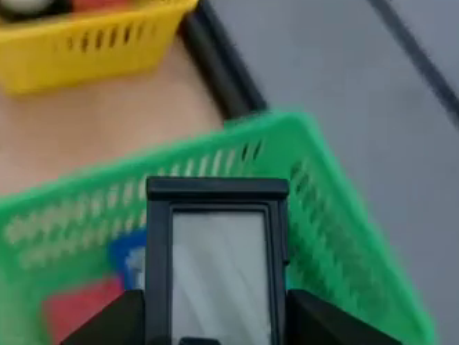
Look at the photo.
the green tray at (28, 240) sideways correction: 69 millimetres to the left
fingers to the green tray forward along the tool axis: 74 millimetres
